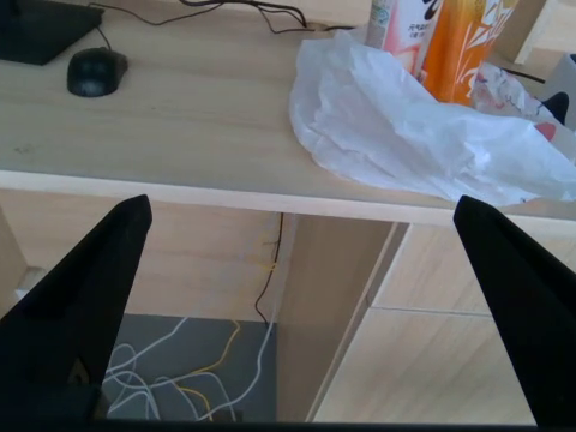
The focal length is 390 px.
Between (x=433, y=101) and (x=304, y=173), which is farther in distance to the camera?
(x=304, y=173)

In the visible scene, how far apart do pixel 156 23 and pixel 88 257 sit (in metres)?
0.589

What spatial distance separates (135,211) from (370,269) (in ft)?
1.161

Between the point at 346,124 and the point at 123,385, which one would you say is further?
the point at 123,385

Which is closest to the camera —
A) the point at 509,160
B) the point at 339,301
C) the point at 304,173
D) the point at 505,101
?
the point at 509,160

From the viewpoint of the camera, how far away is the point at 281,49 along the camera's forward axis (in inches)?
22.28

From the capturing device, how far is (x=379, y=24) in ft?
1.262

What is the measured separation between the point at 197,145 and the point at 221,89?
0.120 meters

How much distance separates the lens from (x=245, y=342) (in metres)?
1.186

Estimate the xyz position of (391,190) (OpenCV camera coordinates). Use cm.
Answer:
(9.2, -2.2, 34.6)

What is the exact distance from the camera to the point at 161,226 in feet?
3.183

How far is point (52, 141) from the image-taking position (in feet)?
1.121

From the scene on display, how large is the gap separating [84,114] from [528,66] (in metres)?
0.676

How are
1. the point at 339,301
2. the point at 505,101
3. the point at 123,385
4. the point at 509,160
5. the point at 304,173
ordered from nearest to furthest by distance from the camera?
the point at 509,160
the point at 304,173
the point at 505,101
the point at 339,301
the point at 123,385

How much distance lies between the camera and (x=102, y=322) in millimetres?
93

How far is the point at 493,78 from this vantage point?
0.462 meters

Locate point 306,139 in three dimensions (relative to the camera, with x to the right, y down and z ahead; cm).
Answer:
(1.9, -7.0, 37.1)

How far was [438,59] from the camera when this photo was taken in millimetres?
410

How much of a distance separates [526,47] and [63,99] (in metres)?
0.677

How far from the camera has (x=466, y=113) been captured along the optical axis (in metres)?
0.267

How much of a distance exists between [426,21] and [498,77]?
0.467 ft

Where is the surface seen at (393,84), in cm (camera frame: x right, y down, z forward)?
(8.2, -10.0, 30.5)

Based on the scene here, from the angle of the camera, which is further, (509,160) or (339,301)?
(339,301)
